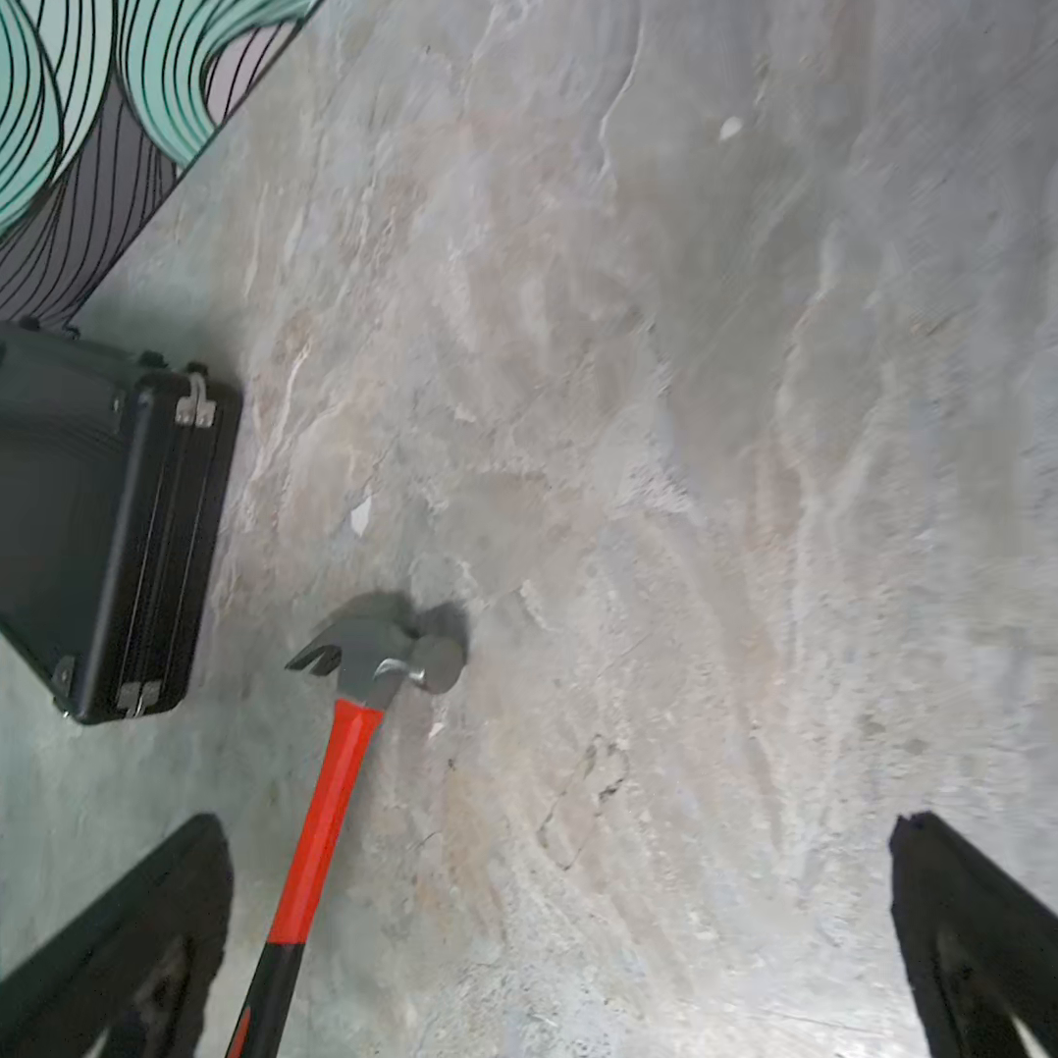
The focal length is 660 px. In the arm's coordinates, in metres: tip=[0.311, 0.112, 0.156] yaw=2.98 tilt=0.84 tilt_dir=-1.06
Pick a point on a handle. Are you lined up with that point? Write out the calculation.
Handle: at (273, 985)
Where the gripper would land, going straight down: (811, 710)
Gap right in the image ≈ -0.225 m
Gap up in the image ≈ -0.127 m
Image right, in the arm's axes = (cos(yaw), sin(yaw)) = (cos(2.98), sin(2.98)) = (-0.987, 0.161)
Image up, in the arm's axes = (-sin(yaw), cos(yaw)) = (-0.161, -0.987)
Move = gap right * image right + gap up * image up = -0.225 * (-0.987, 0.161) + (-0.127) * (-0.161, -0.987) = (0.243, 0.089) m
Goal = tip + move = (0.311, 0.112) + (0.243, 0.089) = (0.554, 0.201) m
Distance to move = sqrt(0.243^2 + 0.089^2) = 0.259 m
Lined up (within 0.02 m)? 0.259 >= 0.02, so no
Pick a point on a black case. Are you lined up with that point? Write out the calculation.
Black case: at (103, 433)
Where the gripper would land, going straight down: (811, 710)
Gap right in the image ≈ -0.397 m
Gap up in the image ≈ 0.122 m
Image right, in the arm's axes = (cos(yaw), sin(yaw)) = (cos(2.98), sin(2.98)) = (-0.987, 0.161)
Image up, in the arm's axes = (-sin(yaw), cos(yaw)) = (-0.161, -0.987)
Move = gap right * image right + gap up * image up = -0.397 * (-0.987, 0.161) + 0.122 * (-0.161, -0.987) = (0.372, -0.184) m
Goal = tip + move = (0.311, 0.112) + (0.372, -0.184) = (0.683, -0.072) m
Distance to move = sqrt(0.372^2 + (-0.184)^2) = 0.415 m
Lined up (within 0.02 m)? 0.415 >= 0.02, so no
